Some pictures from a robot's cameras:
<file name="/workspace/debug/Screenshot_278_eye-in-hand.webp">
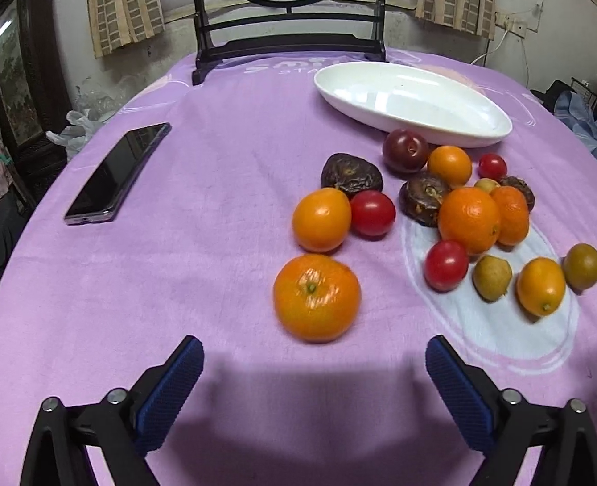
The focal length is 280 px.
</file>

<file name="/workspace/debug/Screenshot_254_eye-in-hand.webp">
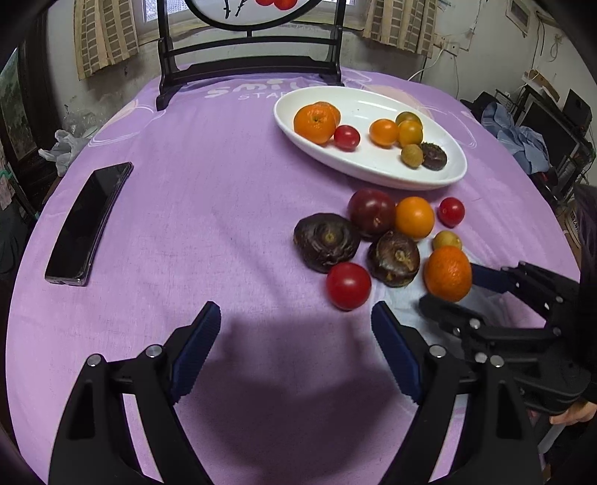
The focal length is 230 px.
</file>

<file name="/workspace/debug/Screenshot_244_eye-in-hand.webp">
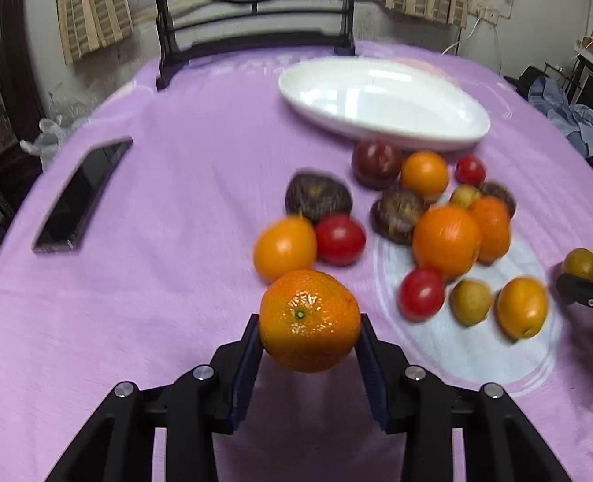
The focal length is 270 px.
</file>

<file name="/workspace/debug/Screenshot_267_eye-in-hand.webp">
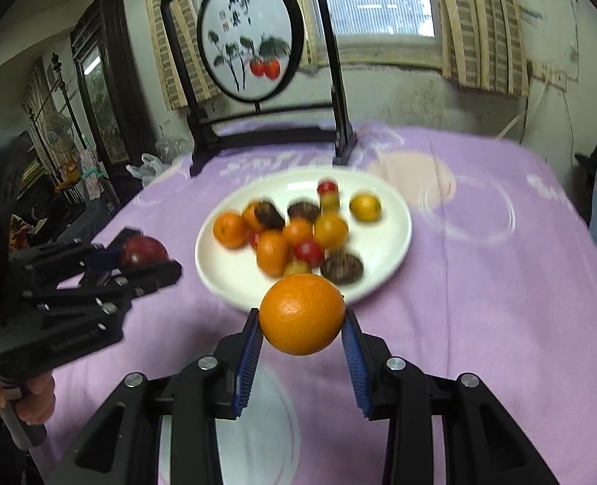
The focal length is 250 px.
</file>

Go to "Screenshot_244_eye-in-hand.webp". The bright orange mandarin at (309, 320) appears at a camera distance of nine centimetres.
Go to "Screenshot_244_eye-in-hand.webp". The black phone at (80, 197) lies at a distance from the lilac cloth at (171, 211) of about twelve centimetres.
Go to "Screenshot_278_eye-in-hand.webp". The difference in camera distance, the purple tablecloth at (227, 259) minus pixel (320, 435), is seven centimetres.
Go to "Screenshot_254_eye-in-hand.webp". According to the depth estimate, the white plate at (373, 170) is eighteen centimetres from the camera.
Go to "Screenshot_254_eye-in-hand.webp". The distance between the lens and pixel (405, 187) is nineteen centimetres.
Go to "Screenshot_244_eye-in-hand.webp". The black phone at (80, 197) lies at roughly twenty-one centimetres from the camera.
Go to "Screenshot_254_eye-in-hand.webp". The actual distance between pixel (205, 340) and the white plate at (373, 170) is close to seventeen centimetres.
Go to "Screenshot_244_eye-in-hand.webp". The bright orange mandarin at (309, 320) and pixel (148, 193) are nineteen centimetres apart.
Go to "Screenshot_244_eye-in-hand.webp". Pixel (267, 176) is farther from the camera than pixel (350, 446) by eleven centimetres.
